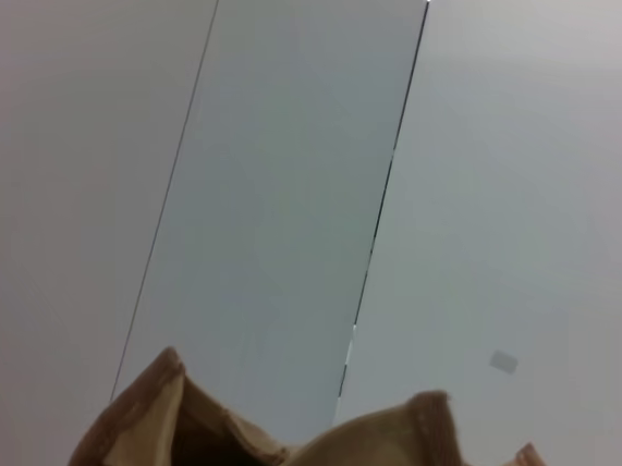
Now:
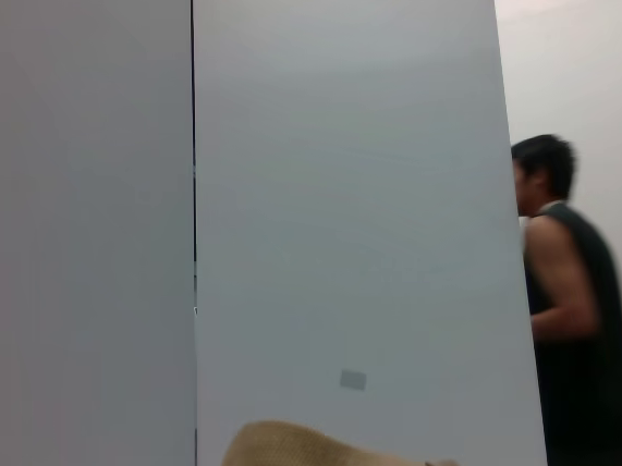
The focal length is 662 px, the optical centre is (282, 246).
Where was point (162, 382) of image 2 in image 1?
[329, 314]
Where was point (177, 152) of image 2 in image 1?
[386, 114]
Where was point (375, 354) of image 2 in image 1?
[530, 342]
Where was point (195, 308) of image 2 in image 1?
[369, 258]
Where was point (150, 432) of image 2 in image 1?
[310, 352]
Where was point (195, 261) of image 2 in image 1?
[379, 216]
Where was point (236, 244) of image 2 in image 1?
[421, 209]
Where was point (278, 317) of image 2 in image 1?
[444, 284]
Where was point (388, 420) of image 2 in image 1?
[527, 405]
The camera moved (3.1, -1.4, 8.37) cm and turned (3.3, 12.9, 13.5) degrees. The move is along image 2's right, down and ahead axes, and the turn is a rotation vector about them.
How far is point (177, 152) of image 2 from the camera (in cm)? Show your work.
Same point in image 1: (386, 114)
Lens distortion: small
Corrected for the turn = (386, 114) rotated by (-3.3, -12.9, -13.5) degrees = (208, 151)
Parallax in x = 208 − 177 = 31 px
Pixels from centre = 208 − 282 = -74 px
Depth = (focal length × move right − pixels from centre × move ahead) ÷ parallax = (662 × 3.1 − (-74) × 8.37) ÷ 31 = (2052.2 − (-619.38)) ÷ 31 = 2671.58 ÷ 31 = 86.2 cm
